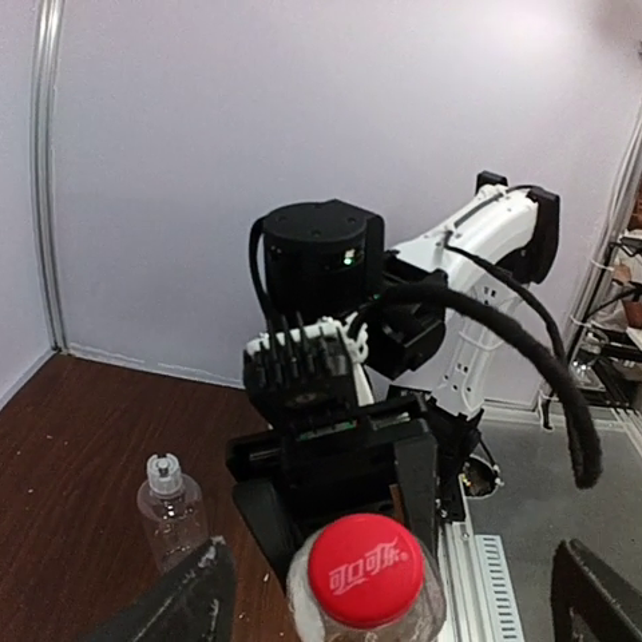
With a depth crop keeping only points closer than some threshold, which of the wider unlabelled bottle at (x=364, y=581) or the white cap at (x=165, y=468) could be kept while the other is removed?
The wider unlabelled bottle

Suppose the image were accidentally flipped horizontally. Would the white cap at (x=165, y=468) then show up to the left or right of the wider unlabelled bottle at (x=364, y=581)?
Right

